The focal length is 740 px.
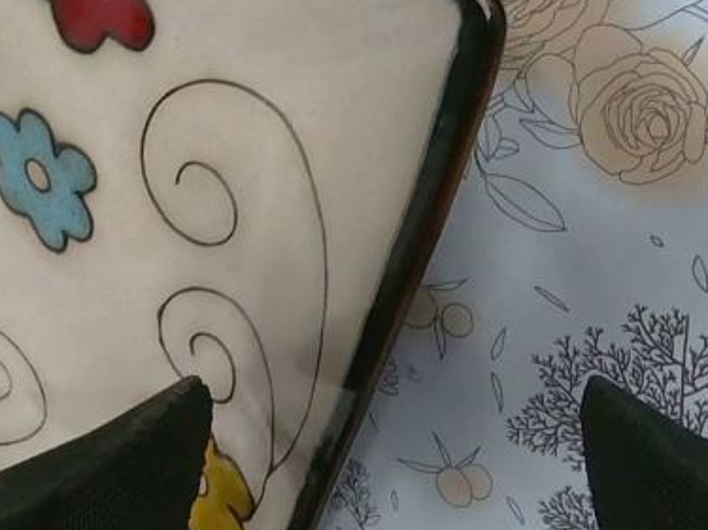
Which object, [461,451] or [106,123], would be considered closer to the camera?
[106,123]

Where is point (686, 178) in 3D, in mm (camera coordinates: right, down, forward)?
(68, -18, 148)

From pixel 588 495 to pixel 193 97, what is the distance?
4.86 inches

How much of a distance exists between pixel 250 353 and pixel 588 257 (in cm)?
7.5

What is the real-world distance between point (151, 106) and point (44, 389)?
0.097 m

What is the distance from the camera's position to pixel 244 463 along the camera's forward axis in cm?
16.5

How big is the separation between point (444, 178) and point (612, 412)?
49 millimetres

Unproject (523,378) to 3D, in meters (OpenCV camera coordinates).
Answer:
(0.040, 0.027, 0.171)

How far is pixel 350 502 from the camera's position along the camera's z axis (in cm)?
19.8

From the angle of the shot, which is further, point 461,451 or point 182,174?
point 461,451

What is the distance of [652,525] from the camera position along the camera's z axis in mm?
101

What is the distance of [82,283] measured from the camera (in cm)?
17.4

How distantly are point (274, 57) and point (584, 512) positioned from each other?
0.124 m

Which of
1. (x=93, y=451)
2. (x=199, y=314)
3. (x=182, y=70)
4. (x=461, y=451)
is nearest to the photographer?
(x=93, y=451)

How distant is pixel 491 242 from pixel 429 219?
2.11 inches

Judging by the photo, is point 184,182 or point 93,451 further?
point 184,182

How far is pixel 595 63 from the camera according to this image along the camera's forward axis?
15.2 cm

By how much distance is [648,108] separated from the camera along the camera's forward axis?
0.149 m

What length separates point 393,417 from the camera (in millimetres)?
188

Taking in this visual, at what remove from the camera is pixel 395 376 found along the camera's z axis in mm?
185

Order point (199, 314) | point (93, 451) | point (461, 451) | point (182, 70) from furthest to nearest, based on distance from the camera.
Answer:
1. point (461, 451)
2. point (199, 314)
3. point (182, 70)
4. point (93, 451)

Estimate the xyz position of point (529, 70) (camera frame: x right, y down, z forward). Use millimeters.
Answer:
(38, -41, 158)

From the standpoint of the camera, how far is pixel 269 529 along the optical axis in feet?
0.555
